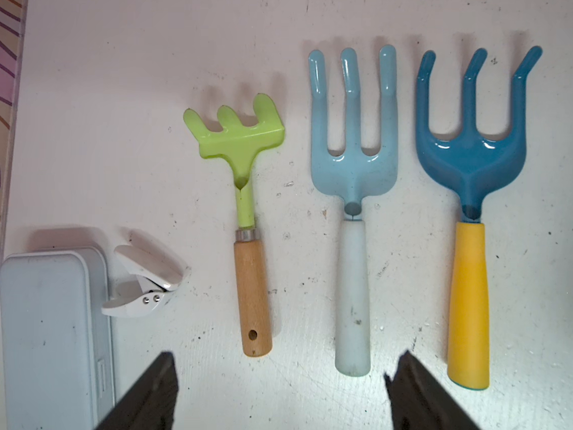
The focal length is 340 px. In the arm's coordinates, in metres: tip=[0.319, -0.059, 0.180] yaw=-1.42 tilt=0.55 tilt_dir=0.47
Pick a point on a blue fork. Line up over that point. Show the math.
Blue fork: at (353, 176)
Where the gripper would land: (324, 263)
Error right in the picture ≈ 0.024 m
Error up in the picture ≈ 0.062 m
Picture right, in the arm's axes = (cos(yaw), sin(yaw)) = (cos(-1.42), sin(-1.42)) = (0.150, -0.989)
Picture up, in the arm's axes = (-sin(yaw), cos(yaw)) = (0.989, 0.150)
Move = error right × picture right + error up × picture up = 0.024 × (0.150, -0.989) + 0.062 × (0.989, 0.150) = (0.065, -0.014) m
Goal = tip + move = (0.319, -0.059) + (0.065, -0.014) = (0.384, -0.073) m
Distance to move = √(0.065² + (-0.014)²) = 0.066 m
Already lined up (within 0.02 m)? 0.066 ≥ 0.02, so no
